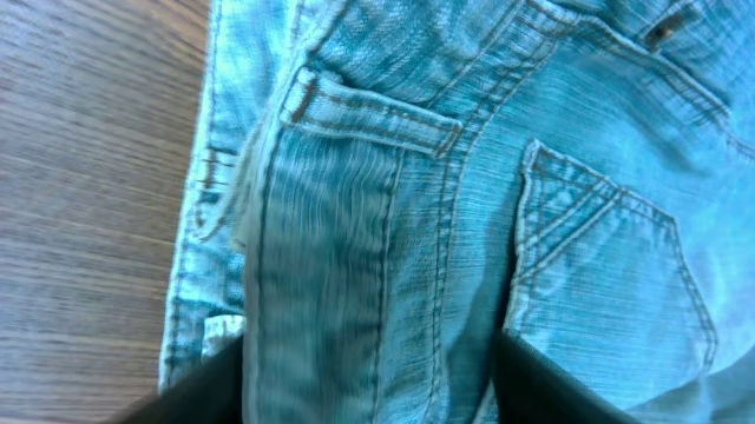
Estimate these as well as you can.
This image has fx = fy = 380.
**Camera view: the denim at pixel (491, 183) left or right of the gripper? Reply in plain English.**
right

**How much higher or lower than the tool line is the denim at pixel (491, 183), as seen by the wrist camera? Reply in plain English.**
Just 1.1cm up.

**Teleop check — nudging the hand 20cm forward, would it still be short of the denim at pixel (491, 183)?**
no

